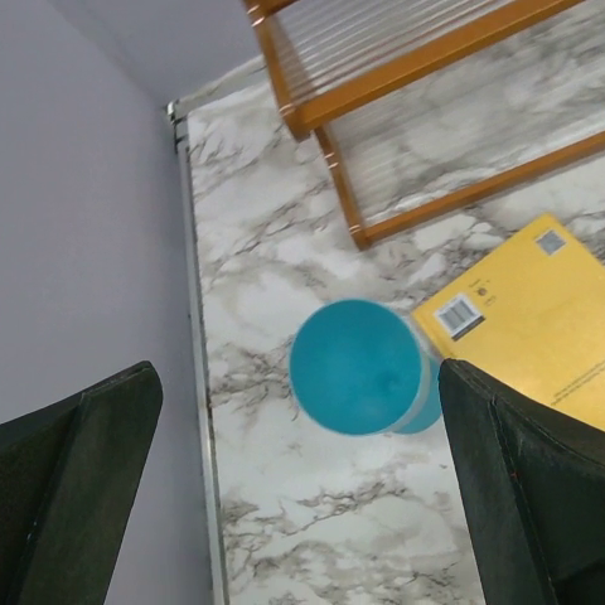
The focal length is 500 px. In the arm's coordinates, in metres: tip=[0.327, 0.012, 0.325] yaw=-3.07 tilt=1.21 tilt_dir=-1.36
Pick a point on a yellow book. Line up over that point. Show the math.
Yellow book: at (571, 335)
Spot straight below the gripper: (397, 415)
Offset right in the picture ≈ 0.115 m
Offset up in the picture ≈ 0.071 m
Picture right, in the arm's axes = (cos(yaw), sin(yaw)) = (cos(-3.07), sin(-3.07)) = (-0.997, -0.072)
Picture up, in the arm's axes = (-sin(yaw), cos(yaw)) = (0.072, -0.997)
Move = offset right · picture right + offset up · picture up = 0.115 · (-0.997, -0.072) + 0.071 · (0.072, -0.997) = (-0.110, -0.079) m
Target = tip + move = (0.327, 0.012) + (-0.110, -0.079) = (0.217, -0.067) m
Length of the move = √((-0.110)² + (-0.079)²) = 0.135 m
Lined up to begin with (within 0.02 m)? 0.135 ≥ 0.02, so no
